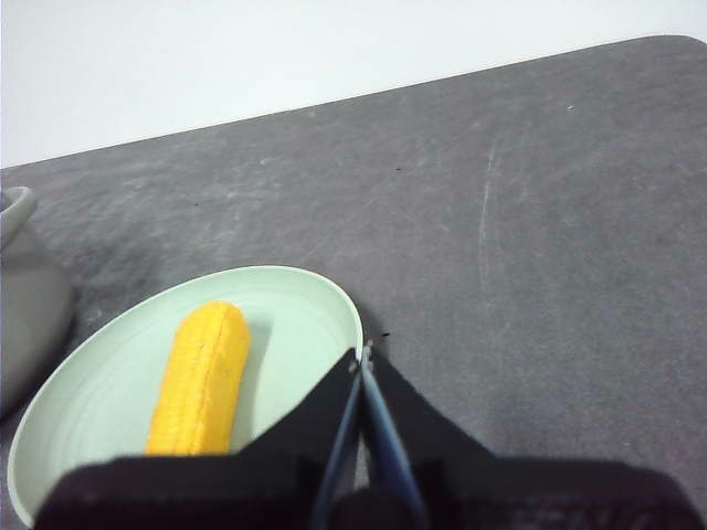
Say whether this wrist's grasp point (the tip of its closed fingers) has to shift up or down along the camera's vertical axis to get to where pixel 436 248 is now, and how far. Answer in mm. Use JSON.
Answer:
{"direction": "up", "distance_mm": 37}

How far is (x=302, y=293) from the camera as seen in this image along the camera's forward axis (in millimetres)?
342

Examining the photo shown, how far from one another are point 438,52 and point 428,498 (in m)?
0.737

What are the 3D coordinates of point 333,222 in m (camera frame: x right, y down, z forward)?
(-0.027, -0.037, 0.450)

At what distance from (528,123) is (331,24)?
0.337m

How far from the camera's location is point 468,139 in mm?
530

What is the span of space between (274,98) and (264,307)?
20.04 inches

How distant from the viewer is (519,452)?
9.06 inches

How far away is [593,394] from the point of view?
24.5 centimetres

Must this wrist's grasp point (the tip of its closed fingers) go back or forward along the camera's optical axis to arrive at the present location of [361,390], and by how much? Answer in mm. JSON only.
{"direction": "back", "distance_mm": 21}

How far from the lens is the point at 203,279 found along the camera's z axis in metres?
0.367

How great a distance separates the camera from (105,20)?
2.356ft

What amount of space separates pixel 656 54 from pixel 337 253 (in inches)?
19.74

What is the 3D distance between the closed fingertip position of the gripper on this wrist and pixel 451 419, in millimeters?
138

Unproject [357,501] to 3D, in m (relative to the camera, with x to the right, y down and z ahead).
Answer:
(-0.001, 0.032, 0.068)

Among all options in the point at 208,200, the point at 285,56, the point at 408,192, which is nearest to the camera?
the point at 408,192

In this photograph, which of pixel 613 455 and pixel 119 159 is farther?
pixel 119 159

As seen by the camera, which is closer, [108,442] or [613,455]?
[613,455]

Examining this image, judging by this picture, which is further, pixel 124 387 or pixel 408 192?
pixel 408 192

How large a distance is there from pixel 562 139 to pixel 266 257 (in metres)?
0.300

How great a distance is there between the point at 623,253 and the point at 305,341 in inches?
8.40

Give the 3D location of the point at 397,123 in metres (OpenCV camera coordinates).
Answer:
(0.043, -0.176, 0.623)

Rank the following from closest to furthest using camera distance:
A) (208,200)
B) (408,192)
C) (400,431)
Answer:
(400,431) → (408,192) → (208,200)

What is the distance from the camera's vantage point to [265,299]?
1.167 ft

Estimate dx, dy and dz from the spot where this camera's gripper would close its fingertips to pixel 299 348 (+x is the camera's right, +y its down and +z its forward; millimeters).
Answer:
(-40, 28, 181)

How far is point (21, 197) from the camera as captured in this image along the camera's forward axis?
0.298 m

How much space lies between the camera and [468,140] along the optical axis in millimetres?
528
